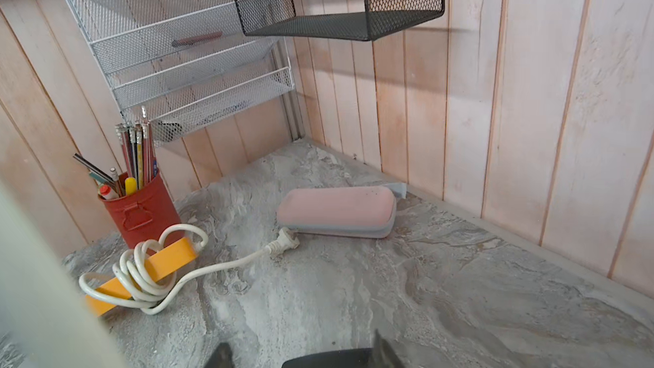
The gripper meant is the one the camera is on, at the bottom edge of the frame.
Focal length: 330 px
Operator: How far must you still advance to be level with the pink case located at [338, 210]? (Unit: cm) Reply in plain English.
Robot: Measured along the approach axis, the fingertips are short of the pink case located at [338, 210] by 33.9 centimetres.
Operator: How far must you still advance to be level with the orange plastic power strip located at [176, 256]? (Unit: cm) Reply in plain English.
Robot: Measured along the approach axis, the fingertips are short of the orange plastic power strip located at [176, 256] by 28.1 centimetres.
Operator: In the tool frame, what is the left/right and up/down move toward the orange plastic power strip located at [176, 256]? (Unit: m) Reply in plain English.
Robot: To center the orange plastic power strip located at [176, 256] on the tool axis, the gripper moves 0.172 metres left and 0.202 metres down.
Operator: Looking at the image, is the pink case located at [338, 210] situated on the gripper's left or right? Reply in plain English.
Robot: Relative to the gripper, the pink case located at [338, 210] is on the right.
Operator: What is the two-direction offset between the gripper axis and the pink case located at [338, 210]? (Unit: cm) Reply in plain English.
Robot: To center the pink case located at [338, 210] on the tool axis, the gripper moves 4.5 centimetres right and 17.1 centimetres down.
